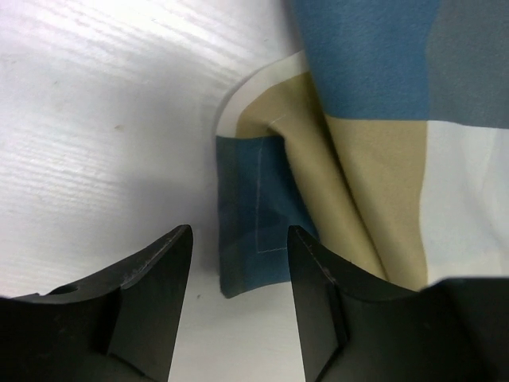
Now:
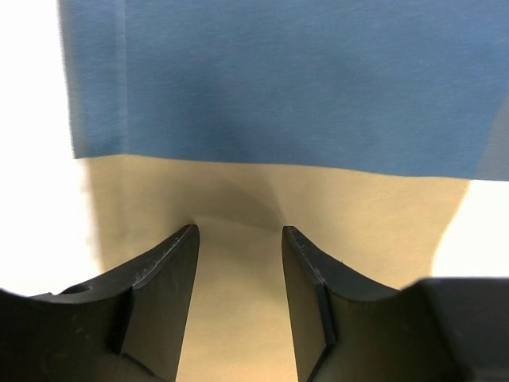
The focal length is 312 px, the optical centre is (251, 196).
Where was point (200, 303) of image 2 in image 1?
hidden
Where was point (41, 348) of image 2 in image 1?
on the gripper
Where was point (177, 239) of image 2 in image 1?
on the gripper
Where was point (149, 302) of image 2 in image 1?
on the gripper
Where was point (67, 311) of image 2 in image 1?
on the gripper
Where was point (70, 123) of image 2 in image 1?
out of view
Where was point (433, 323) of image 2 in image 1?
on the gripper
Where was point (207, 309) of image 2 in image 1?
hidden
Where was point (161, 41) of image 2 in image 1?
out of view
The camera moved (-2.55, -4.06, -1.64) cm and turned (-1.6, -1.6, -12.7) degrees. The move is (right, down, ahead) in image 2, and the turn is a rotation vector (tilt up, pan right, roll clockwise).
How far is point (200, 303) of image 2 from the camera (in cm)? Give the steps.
Match in image 1: hidden, so can't triangulate
Depth ≈ 16.6 cm
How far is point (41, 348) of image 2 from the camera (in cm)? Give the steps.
Match in image 1: it moves with the camera, so can't triangulate
Depth ≈ 4.5 cm
